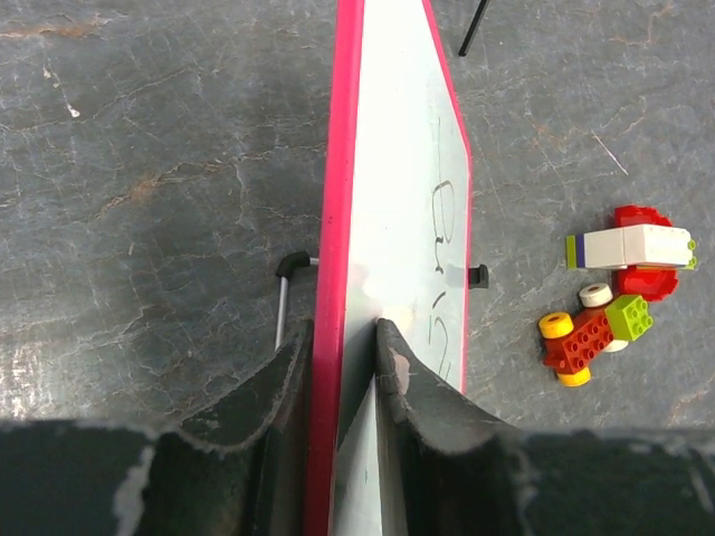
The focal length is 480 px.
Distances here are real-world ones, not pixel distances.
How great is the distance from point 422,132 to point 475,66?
0.26m

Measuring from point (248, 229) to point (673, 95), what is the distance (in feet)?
1.81

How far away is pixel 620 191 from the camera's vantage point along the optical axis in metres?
0.52

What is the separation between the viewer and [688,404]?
0.54 metres

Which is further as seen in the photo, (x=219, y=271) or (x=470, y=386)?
(x=470, y=386)

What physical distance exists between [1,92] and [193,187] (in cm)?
11.2

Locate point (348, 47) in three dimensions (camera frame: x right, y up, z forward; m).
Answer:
(-0.003, 0.059, 0.130)

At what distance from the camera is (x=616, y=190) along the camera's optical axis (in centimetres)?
51.3

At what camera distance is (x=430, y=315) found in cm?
23.0

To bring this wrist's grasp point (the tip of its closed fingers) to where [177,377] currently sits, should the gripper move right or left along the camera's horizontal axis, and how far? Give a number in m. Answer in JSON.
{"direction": "left", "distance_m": 0.105}

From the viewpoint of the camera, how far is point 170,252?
0.966ft

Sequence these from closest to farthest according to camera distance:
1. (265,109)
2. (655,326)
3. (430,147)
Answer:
(430,147)
(265,109)
(655,326)

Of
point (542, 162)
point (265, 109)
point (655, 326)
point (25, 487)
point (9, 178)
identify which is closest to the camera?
point (25, 487)

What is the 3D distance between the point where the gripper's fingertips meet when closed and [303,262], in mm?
188

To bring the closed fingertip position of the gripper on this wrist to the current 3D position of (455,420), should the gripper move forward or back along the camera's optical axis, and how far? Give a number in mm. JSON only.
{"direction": "back", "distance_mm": 73}

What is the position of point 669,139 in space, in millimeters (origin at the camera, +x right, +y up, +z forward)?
(368, 152, 570)

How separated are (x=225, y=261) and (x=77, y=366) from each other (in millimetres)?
103

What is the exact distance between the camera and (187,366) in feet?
0.96

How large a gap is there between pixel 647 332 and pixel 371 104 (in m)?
0.50

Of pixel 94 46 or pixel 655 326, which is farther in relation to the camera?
pixel 655 326

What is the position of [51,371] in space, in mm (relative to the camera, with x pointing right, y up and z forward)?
(-168, -57, 260)

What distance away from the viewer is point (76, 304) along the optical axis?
0.27m

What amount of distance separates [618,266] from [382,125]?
367 millimetres

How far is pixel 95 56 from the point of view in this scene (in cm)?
28.3

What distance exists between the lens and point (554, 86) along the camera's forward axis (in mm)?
479

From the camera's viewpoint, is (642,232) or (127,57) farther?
(642,232)

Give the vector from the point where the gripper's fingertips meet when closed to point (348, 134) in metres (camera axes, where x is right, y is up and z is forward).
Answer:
(0.002, 0.054, -0.025)
